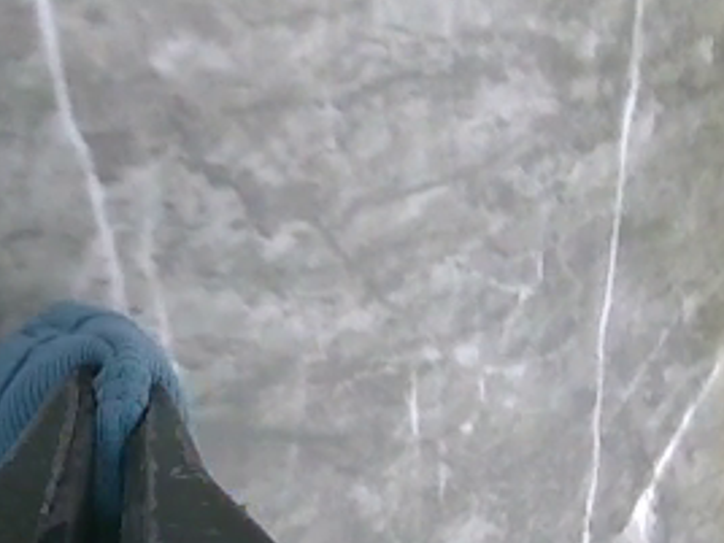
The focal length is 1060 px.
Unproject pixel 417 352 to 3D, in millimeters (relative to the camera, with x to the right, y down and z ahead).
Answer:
(13, 20, 269)

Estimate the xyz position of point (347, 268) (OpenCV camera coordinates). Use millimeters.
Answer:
(-4, -1, 252)

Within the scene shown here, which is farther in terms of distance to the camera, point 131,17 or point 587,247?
point 587,247

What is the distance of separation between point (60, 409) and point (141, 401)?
0.012m

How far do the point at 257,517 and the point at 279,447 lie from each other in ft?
0.054

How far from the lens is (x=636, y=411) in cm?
33.4

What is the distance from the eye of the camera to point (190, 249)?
222 mm

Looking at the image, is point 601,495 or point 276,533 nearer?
point 276,533

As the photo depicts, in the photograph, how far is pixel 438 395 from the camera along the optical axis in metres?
0.276

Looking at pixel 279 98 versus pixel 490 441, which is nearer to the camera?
pixel 279 98

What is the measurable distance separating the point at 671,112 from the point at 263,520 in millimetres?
183

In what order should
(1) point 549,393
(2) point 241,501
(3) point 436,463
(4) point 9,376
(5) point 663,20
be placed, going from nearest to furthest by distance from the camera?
1. (4) point 9,376
2. (2) point 241,501
3. (3) point 436,463
4. (1) point 549,393
5. (5) point 663,20

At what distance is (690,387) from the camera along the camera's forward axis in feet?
1.156

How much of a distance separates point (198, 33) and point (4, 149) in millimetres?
51

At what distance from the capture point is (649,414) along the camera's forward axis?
0.339 m

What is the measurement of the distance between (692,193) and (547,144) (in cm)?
7.1

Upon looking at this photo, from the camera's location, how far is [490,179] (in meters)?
0.285

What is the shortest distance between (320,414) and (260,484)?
0.022 metres

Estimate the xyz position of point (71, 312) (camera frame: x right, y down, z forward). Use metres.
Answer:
(-0.053, 0.007, 0.189)

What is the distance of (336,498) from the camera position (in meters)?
0.254

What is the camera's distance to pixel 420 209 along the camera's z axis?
0.878 feet

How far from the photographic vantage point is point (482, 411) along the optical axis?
0.942 feet

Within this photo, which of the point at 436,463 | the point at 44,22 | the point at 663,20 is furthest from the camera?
the point at 663,20
